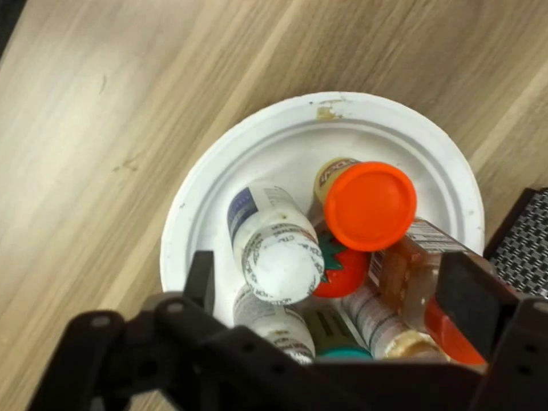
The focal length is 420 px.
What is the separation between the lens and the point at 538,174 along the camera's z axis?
30.7 cm

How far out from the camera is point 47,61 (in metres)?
0.235

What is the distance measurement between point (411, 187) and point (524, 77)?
125 millimetres

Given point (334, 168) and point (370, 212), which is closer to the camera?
point (370, 212)

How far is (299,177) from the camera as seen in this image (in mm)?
278

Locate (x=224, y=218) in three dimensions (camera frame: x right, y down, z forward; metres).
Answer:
(-0.033, 0.009, 0.277)

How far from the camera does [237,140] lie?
0.245 meters

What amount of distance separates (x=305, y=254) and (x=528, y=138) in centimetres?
19.4

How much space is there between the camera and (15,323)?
28.2 centimetres

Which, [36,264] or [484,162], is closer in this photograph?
[36,264]

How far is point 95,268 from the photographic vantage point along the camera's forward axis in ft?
0.912

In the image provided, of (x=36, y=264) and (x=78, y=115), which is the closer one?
(x=78, y=115)

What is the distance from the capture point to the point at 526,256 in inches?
11.07

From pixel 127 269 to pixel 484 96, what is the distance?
0.868 feet

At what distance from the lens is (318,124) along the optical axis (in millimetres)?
255

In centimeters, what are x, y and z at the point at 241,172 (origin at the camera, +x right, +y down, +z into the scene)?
(-2.1, -2.1, 26.5)

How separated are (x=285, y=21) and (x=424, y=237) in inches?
5.93

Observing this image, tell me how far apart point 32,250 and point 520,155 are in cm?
33.7

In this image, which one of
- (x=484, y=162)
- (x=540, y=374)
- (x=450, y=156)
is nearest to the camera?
(x=540, y=374)

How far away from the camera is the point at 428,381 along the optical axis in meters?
0.092

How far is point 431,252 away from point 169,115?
0.171m

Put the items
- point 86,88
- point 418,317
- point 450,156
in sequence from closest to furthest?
point 418,317 → point 86,88 → point 450,156

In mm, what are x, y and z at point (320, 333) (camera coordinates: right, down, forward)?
(29, 82, 269)
